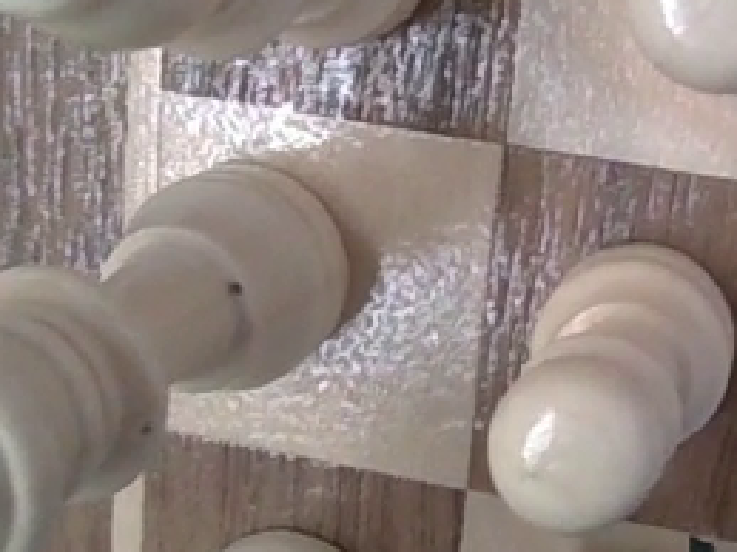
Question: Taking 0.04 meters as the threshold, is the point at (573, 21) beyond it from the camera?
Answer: Yes

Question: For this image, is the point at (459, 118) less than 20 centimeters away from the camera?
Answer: Yes

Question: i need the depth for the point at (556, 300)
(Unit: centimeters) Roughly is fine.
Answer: 9 centimeters or so.

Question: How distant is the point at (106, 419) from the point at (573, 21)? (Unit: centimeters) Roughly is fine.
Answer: It's about 5 centimeters.

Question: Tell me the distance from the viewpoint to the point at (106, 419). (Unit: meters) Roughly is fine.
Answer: 0.08 meters from the camera.

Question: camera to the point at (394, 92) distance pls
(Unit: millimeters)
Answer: Around 101 millimeters.

